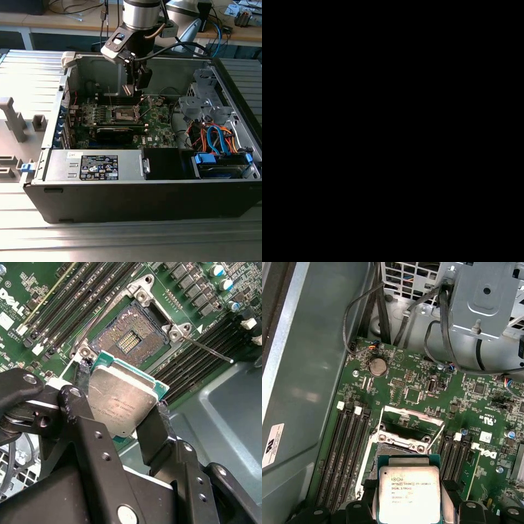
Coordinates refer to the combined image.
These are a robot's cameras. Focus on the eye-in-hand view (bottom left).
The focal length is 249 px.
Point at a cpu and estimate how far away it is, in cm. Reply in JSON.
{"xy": [118, 395], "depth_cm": 14.2}
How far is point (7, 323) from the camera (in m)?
0.228
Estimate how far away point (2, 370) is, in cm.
25.1
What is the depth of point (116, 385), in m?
0.139
